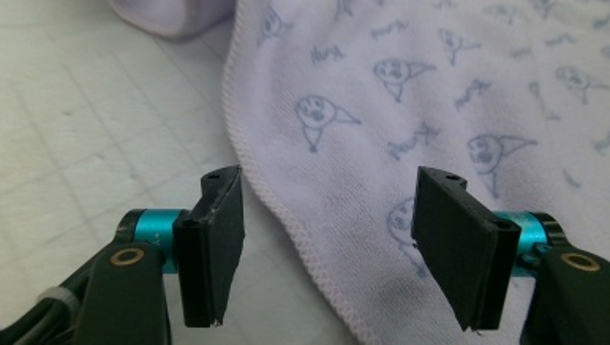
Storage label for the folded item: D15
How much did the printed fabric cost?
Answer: The photo doesn't show what the fabric cost, so I can't tell.
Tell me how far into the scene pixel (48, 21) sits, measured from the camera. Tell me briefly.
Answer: Pixel (48, 21) lies at roughly 152 mm from the camera.
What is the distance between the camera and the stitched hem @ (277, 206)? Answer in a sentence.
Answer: The camera is separated from the stitched hem @ (277, 206) by 114 mm.
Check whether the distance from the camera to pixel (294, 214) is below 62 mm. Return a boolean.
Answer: False
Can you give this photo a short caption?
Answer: Robot gripper above a patterned cloth
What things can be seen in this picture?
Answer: A pale printed cloth with a stitched edge, a light surface with grid lines, and two black gripper fingers with teal parts and some dark cables.
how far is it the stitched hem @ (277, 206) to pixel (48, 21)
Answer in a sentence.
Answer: Going straight from the stitched hem @ (277, 206) to pixel (48, 21) covers 140 mm.
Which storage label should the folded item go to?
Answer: D15
